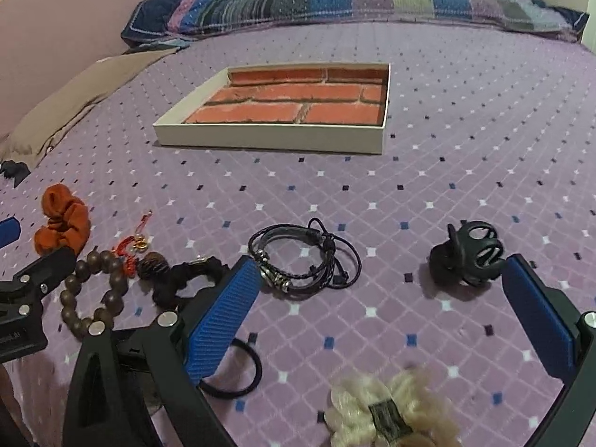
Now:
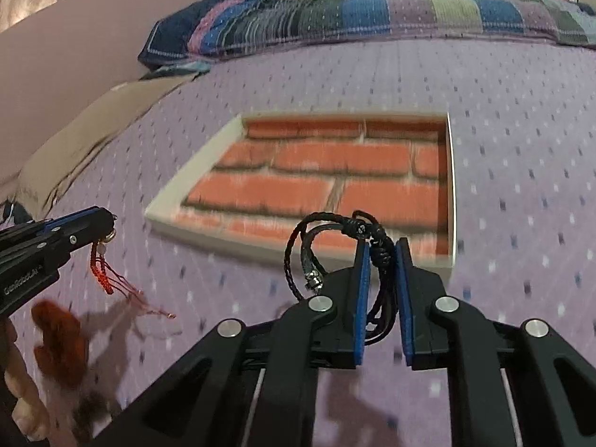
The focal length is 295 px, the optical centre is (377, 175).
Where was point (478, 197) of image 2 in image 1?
[408, 112]
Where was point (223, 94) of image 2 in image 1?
[206, 60]
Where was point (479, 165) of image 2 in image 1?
[411, 96]
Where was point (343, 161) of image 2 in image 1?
[309, 94]
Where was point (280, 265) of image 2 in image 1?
[261, 148]
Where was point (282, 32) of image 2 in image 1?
[255, 13]
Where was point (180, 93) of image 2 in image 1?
[164, 62]
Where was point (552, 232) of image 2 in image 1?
[465, 133]
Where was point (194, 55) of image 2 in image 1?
[174, 34]
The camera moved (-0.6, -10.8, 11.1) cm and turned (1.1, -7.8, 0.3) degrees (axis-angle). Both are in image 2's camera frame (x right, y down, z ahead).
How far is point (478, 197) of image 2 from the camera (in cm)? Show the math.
In image 1: (408, 112)
Lens distortion: small
Corrected for the turn = (408, 112) rotated by (-1.1, 7.8, -0.3) degrees = (449, 116)
Shift in y = 116 - 197 = -81 px
Pixels from centre = 116 - 175 = -59 px
Depth = (focal length · move down - pixels from centre · move ahead) / shift = (295 · (-10.8) - (-59) · 11.1) / (-81) = (-3186 - (-654.9)) / (-81) = -2531.1 / (-81) = 31.2 cm
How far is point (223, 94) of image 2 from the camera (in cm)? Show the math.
In image 1: (206, 60)
Lens distortion: too large to triangulate
Estimated depth ≈ 63.4 cm
